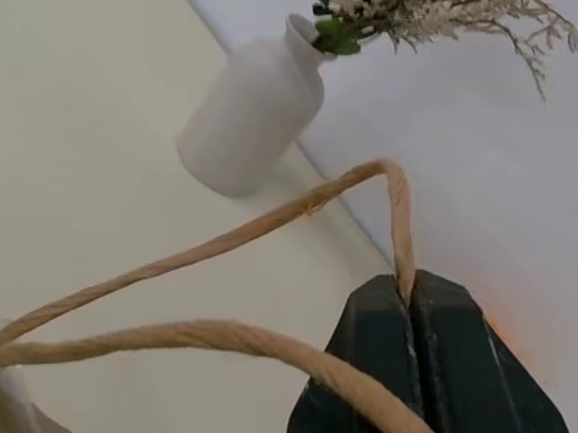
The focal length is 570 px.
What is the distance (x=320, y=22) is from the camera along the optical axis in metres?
0.393

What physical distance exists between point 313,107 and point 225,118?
0.224 feet

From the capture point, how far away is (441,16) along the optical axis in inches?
13.08

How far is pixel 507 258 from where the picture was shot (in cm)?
50.7

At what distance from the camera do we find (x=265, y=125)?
0.445 metres

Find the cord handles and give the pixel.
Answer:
[206, 249]

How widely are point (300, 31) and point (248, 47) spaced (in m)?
0.043

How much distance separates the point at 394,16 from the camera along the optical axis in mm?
354

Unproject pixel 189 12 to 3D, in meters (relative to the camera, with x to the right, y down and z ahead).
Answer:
(-0.113, -0.235, 0.680)

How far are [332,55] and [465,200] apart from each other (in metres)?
0.191

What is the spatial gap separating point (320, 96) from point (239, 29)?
0.797ft

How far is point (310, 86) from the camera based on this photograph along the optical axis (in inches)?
17.21

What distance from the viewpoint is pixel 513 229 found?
19.66 inches

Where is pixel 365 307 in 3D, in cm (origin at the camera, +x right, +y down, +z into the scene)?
(1.0, 1.2, 7.6)

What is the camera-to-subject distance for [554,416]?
0.200 feet
